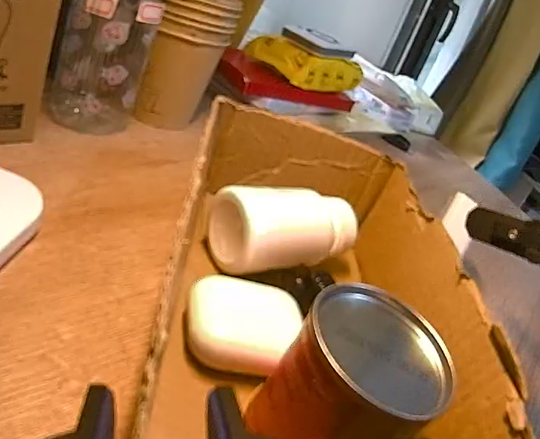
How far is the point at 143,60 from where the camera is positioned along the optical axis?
302 millimetres

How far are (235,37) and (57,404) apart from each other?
0.485m

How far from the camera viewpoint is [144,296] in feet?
0.658

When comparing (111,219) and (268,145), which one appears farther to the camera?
(268,145)

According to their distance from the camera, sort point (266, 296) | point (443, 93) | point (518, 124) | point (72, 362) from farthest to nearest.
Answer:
point (443, 93)
point (518, 124)
point (266, 296)
point (72, 362)

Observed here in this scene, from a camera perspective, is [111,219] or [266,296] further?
[111,219]

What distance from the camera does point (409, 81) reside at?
750 millimetres

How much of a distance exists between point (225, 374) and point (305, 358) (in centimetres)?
6.3

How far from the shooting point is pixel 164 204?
10.57 inches

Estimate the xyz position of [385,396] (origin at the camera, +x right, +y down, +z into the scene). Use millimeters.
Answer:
(33, 46, 117)

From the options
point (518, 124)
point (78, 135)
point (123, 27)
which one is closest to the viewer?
point (123, 27)

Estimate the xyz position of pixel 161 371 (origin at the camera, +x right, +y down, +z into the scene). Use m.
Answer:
(-0.040, 0.058, 0.166)

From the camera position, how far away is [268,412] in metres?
0.137

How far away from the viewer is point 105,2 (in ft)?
0.852

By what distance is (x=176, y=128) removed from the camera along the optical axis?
36.8 centimetres

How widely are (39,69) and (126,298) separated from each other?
15.7 centimetres

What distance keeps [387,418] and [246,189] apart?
0.133 m

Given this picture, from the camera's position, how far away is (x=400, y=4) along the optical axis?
1.791 m

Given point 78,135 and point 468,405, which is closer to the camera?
point 468,405

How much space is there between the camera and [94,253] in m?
0.209

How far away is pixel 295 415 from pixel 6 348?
0.351 ft

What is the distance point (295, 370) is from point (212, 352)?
5.0 cm

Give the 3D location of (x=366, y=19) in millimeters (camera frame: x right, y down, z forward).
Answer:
(498, -941, 2031)
